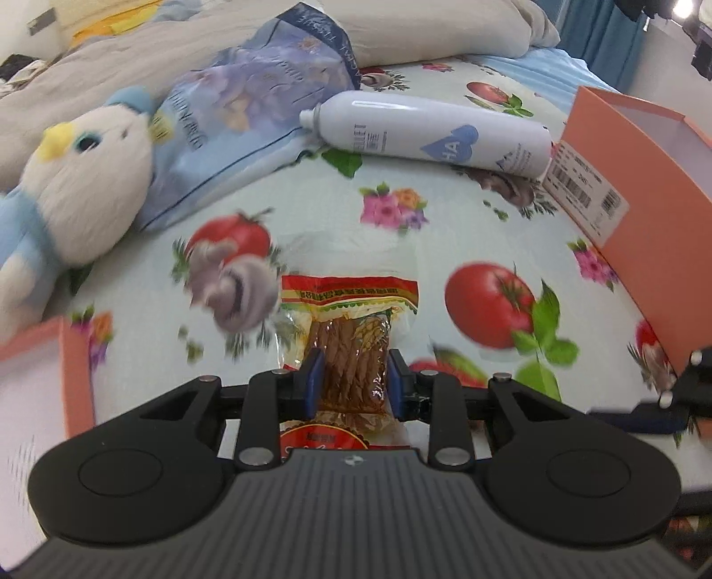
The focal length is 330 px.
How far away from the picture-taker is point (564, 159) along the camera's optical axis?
0.251m

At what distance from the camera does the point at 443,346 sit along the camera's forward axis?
0.192 m

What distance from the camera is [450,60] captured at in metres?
0.476

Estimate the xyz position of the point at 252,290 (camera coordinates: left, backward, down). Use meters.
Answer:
(0.067, -0.210, 0.007)

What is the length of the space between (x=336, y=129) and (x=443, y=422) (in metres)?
0.254

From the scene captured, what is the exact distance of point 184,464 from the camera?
5.2 cm

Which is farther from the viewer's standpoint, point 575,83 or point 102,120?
point 575,83

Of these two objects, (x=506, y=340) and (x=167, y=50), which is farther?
(x=167, y=50)

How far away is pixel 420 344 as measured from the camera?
0.192 metres

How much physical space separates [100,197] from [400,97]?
0.836ft

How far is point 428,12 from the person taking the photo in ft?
1.396

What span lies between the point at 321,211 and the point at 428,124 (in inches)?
4.67

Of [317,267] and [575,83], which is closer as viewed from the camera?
[317,267]

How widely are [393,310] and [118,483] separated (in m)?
0.151

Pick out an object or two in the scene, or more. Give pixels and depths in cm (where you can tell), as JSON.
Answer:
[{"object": "plush toy", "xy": [76, 177]}, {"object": "orange box", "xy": [645, 186]}, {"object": "blue tissue pack", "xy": [249, 111], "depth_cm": 26.3}, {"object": "white spray bottle", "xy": [427, 128], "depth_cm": 25.8}, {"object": "tomato-print sheet", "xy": [445, 213], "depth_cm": 25.8}]

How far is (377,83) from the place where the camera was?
39.4 centimetres

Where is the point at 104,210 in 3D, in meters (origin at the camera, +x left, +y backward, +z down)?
(0.174, -0.179, -0.048)

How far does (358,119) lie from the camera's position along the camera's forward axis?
10.13 inches
